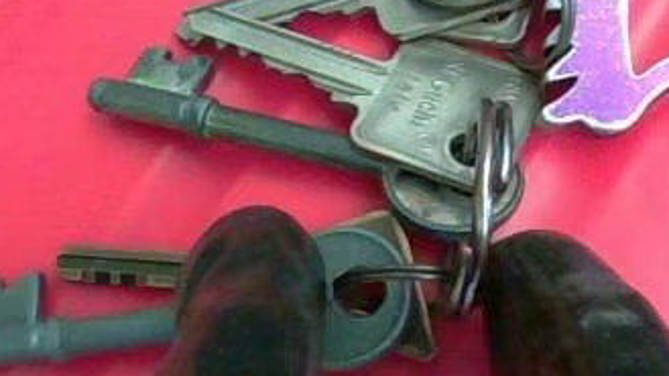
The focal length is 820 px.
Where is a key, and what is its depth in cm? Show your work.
Pixel: (415, 100)
Edge pixels: (194, 22), (523, 140)
Size in the image = sqrt((523 - 194)**2 + (140 - 22)**2) = 350 px
Real size ~ 4.9 cm
Depth = focal length * real size / size in the image = 820 * 4.9 / 350 = 11.5 cm
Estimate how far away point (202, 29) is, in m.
0.114
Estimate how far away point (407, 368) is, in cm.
10.8
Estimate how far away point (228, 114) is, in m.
0.110
